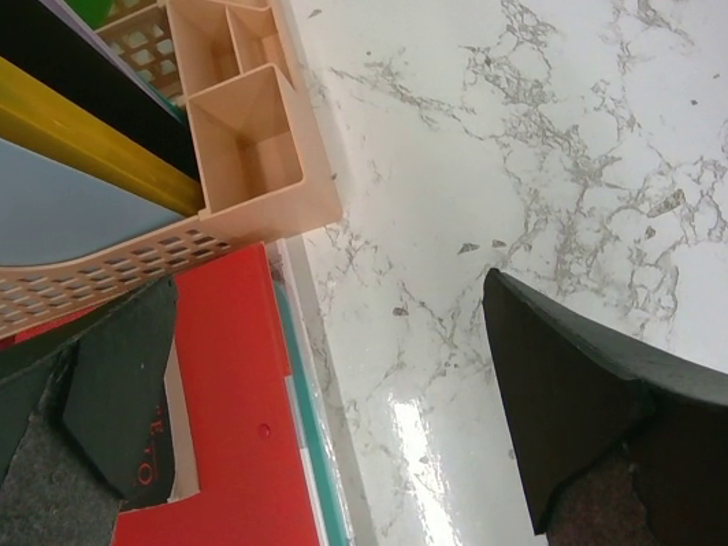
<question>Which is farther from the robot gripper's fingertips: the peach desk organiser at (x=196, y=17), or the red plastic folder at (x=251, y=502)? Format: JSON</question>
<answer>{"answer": "peach desk organiser"}</answer>
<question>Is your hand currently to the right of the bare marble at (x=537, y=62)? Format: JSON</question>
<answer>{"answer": false}</answer>
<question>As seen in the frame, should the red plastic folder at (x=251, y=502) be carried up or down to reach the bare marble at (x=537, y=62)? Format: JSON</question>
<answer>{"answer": "up"}</answer>
